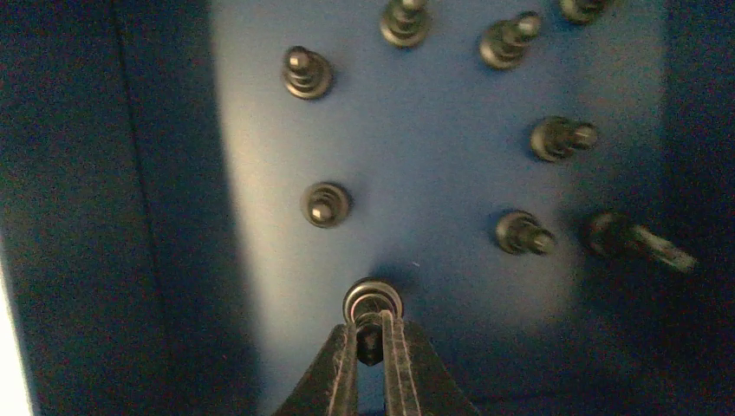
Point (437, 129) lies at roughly 5.1 in from the camera.
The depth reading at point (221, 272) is 5.2 in.
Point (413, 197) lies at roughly 5.2 in from the camera.
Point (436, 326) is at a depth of 5.4 in.
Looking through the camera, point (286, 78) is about 4.8 in away.
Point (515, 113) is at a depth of 5.1 in.
